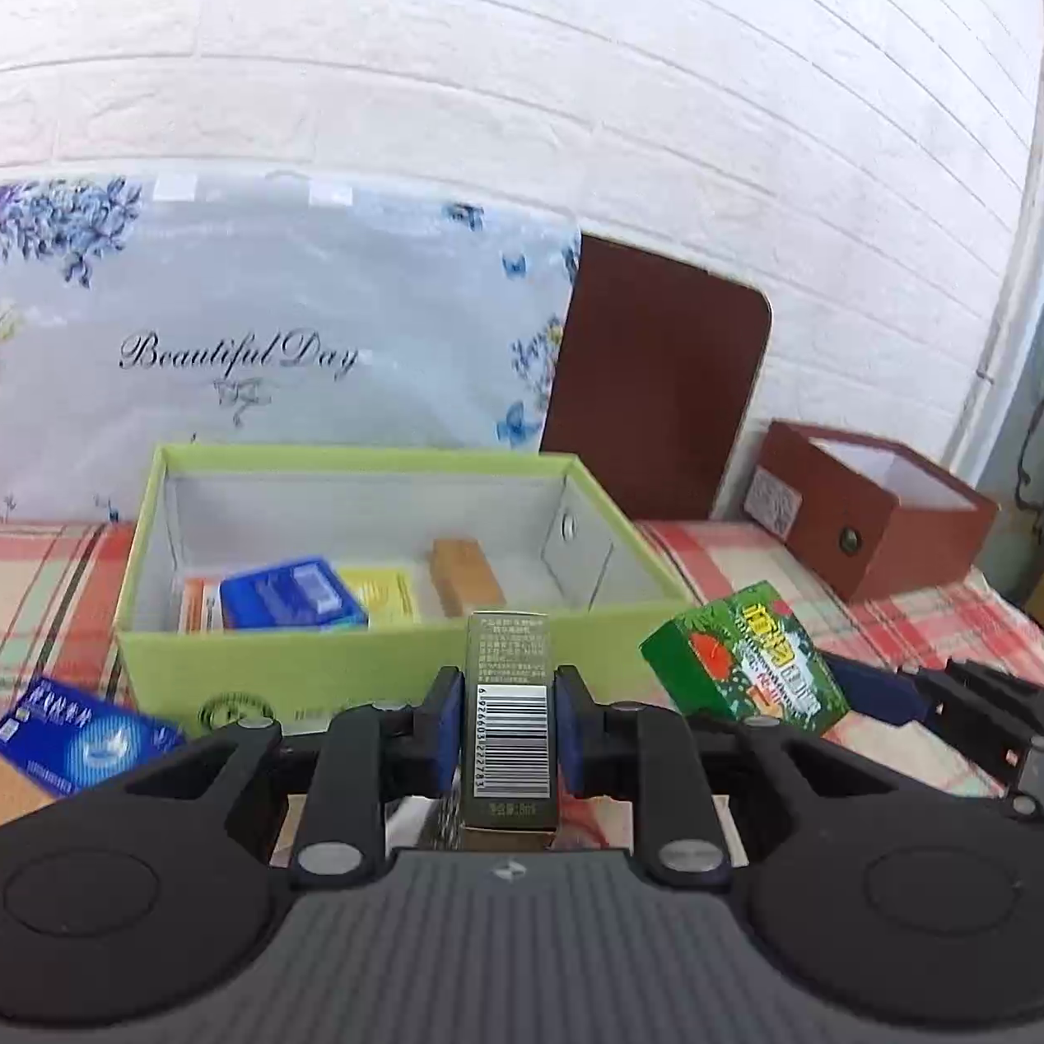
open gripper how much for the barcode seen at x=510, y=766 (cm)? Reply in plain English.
The real width of the barcode seen at x=510, y=766 is roughly 1.5 centimeters.
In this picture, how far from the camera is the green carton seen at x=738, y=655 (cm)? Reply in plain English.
Relative to the camera, the green carton seen at x=738, y=655 sits at a depth of 18.3 centimeters.
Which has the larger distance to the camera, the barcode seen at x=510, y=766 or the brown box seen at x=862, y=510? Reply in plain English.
Of the barcode seen at x=510, y=766 and the brown box seen at x=862, y=510, the one farther from the camera is the brown box.
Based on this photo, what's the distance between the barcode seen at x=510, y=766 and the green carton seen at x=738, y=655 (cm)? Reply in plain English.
distance from the barcode seen at x=510, y=766 to the green carton seen at x=738, y=655 is roughly 9.7 centimeters
